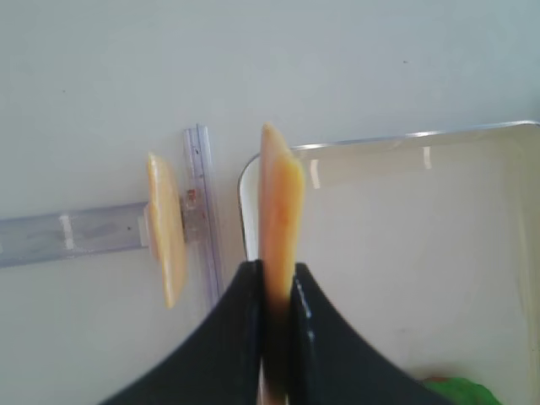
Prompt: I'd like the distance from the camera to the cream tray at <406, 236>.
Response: 33.6 centimeters

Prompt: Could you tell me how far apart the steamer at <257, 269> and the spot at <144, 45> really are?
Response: not in view

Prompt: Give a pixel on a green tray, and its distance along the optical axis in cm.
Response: not in frame

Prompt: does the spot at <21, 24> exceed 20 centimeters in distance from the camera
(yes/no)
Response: yes

